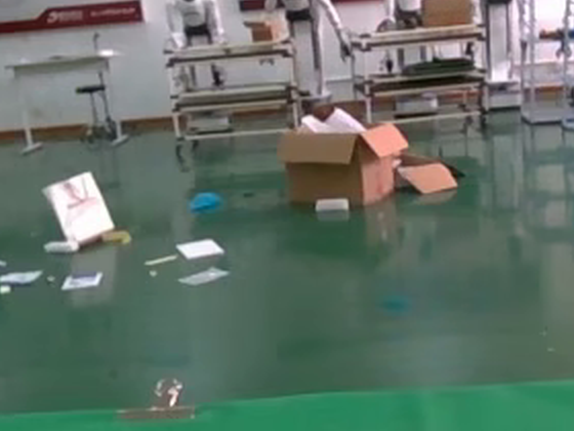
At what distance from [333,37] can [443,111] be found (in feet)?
3.737

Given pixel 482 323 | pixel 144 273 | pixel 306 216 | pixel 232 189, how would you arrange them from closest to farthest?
pixel 482 323
pixel 144 273
pixel 306 216
pixel 232 189

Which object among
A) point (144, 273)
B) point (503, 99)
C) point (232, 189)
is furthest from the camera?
point (503, 99)

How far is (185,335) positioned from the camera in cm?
308.5

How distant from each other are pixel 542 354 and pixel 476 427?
2140 mm

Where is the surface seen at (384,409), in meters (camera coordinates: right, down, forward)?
(0.090, 0.178, 0.725)

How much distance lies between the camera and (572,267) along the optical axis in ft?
11.319

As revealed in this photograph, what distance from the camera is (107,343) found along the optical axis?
306.0 cm

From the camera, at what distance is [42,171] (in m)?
6.116

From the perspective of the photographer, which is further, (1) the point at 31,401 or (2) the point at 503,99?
(2) the point at 503,99

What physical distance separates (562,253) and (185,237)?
1.946 meters

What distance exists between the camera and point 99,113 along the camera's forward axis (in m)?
6.874

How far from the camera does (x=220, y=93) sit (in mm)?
6708

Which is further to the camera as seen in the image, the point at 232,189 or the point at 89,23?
the point at 89,23

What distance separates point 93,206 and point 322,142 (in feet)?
4.068

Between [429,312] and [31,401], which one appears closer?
[31,401]

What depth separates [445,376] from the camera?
258.5 centimetres

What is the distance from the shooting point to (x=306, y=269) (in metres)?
3.693

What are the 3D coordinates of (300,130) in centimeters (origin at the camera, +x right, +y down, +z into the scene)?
(8.0, -46.1, 444.6)

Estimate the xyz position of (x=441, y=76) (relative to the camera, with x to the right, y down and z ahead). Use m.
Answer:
(1.256, -1.112, 6.488)

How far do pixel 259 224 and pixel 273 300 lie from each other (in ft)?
3.833

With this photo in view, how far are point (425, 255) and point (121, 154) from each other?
133.97 inches

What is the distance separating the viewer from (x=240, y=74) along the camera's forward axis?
6.772 m
